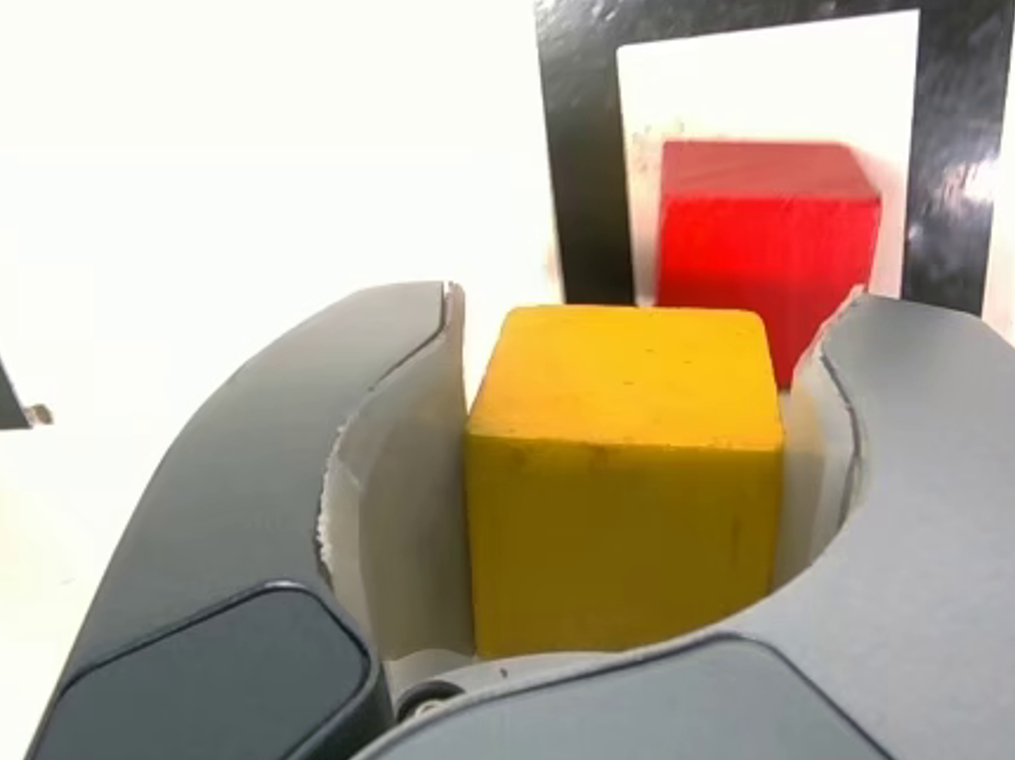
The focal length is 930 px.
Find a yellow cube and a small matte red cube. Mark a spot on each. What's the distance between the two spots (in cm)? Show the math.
Yellow cube: at (685, 489), depth ≈ 11.2 cm
Small matte red cube: at (768, 223), depth ≈ 17.2 cm
Offset across the image ≈ 5.2 cm
Depth offset = 17.2 - 11.2 = 6.0 cm
Total distance = √(offset across the image² + depth offset²) = √(5.2² + 6.0²) = 7.9 cm
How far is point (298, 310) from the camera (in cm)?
24.8
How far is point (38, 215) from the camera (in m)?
0.249
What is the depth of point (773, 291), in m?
0.177
